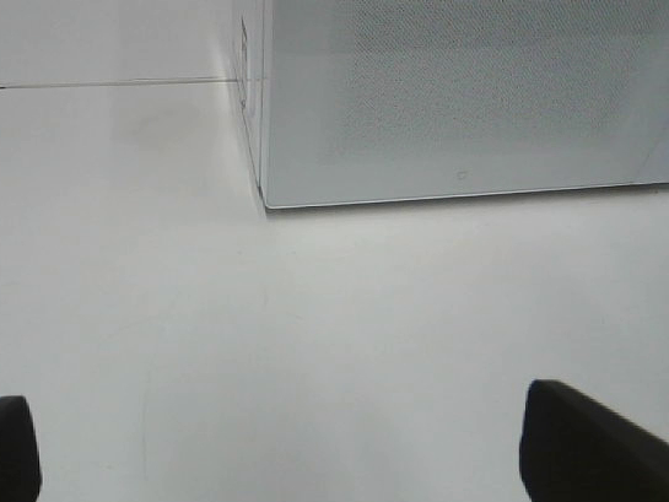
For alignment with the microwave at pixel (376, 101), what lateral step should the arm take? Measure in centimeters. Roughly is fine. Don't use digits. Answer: Right by seven centimetres
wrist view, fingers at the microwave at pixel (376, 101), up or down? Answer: Up
